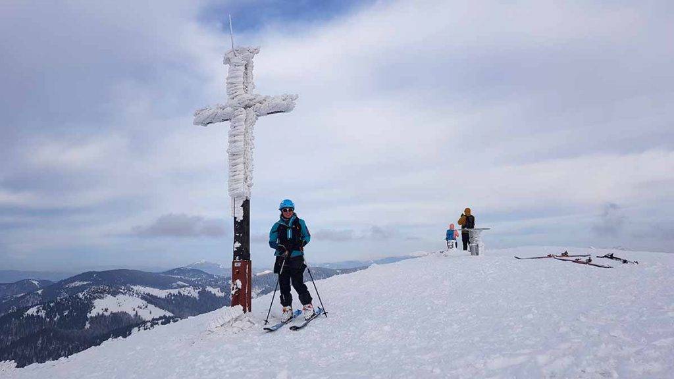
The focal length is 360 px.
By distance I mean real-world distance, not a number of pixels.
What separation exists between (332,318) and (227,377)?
337 centimetres

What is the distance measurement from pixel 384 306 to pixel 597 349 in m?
5.21

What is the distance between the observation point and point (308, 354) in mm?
6504

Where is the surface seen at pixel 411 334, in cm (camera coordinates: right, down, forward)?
(136, 267, 669)

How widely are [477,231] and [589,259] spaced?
5381 millimetres

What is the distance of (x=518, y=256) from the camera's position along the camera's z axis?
56.5 feet

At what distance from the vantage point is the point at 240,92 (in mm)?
11570

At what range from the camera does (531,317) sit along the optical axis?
648cm

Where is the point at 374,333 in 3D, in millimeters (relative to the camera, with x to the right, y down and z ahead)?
(732, 2783, 7047)

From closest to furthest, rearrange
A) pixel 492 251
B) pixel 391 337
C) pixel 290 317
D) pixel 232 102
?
pixel 391 337 → pixel 290 317 → pixel 232 102 → pixel 492 251

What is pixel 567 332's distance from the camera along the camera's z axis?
17.8 ft

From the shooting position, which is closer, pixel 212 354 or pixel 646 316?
pixel 646 316

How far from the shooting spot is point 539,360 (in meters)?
4.57

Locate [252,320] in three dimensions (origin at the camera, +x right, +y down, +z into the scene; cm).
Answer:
(-221, 343, 952)

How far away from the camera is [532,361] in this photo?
4594 millimetres

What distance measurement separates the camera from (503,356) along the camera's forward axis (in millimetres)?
4883

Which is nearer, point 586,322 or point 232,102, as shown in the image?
point 586,322

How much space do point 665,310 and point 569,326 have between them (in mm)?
1731

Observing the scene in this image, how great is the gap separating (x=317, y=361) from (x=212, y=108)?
8.67 metres

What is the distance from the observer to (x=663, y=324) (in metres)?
5.22

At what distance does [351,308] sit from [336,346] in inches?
119

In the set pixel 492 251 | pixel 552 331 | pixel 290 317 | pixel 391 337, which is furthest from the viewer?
pixel 492 251

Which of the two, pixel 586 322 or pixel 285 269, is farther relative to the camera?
pixel 285 269
